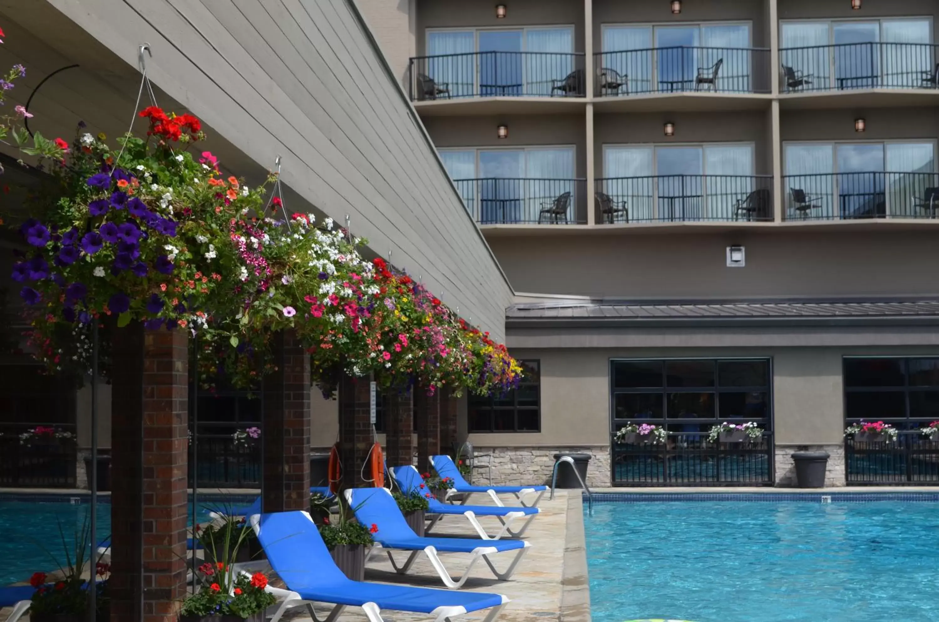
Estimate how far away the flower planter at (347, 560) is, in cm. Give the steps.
Endpoints: (329, 550), (366, 550)
Actual span ~ 29.6 cm
Apparent span = 366 - 329 = 37 px
Focal length ~ 1070 px
Distance from the camera = focal length * actual span / apparent span = 1070 * 29.6 / 37 = 856.0 cm
